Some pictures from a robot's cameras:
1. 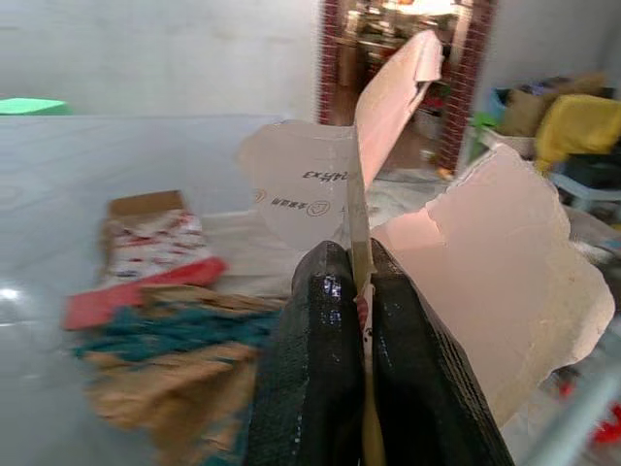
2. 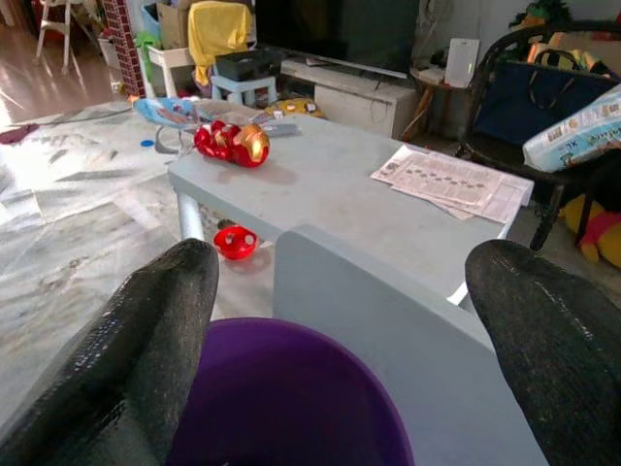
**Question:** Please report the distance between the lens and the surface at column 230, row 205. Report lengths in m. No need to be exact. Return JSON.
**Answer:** {"estimate_m": 0.81}

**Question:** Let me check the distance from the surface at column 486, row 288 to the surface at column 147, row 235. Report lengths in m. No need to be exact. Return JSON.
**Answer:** {"estimate_m": 1.50}

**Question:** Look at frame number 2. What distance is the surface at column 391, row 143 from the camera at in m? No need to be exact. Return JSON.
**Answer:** {"estimate_m": 1.05}

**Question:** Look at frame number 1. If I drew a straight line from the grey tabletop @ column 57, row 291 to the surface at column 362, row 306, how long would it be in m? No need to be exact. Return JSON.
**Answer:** {"estimate_m": 0.31}

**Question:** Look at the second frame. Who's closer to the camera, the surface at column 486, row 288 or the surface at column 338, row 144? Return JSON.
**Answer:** {"estimate": "surface at column 486, row 288"}

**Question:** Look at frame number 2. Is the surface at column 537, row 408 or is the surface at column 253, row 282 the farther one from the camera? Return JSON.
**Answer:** {"estimate": "surface at column 253, row 282"}

